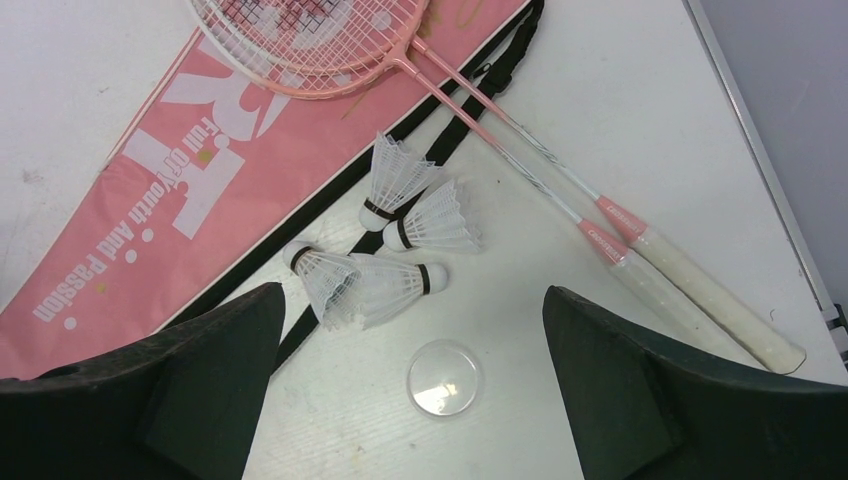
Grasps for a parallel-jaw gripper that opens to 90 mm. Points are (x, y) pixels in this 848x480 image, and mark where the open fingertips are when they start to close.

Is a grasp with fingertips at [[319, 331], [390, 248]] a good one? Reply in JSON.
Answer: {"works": true}

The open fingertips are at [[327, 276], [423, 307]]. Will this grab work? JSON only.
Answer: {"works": false, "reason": "finger_hits_object"}

